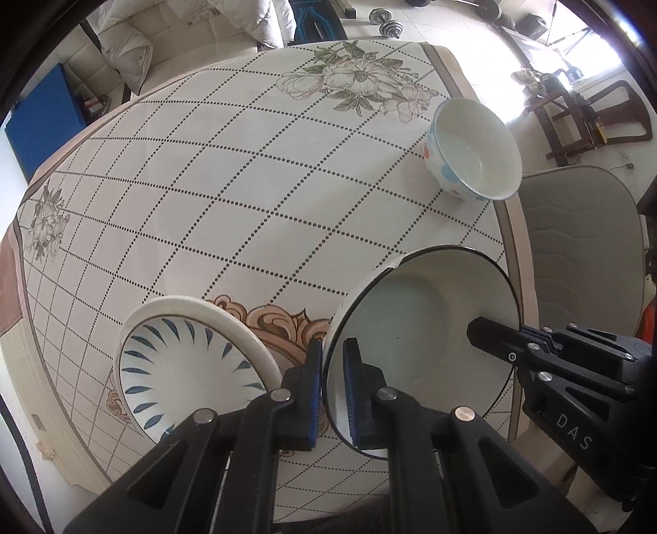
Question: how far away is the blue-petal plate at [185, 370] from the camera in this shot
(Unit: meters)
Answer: ~0.216 meters

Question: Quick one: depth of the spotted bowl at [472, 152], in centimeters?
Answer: ~25.0 centimeters

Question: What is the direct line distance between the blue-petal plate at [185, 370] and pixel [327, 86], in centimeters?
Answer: ~34.9 centimeters

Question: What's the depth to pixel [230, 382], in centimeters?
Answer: ~21.8 centimeters

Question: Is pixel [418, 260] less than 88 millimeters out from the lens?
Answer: no

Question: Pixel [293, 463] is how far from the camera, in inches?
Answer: ~10.1 inches

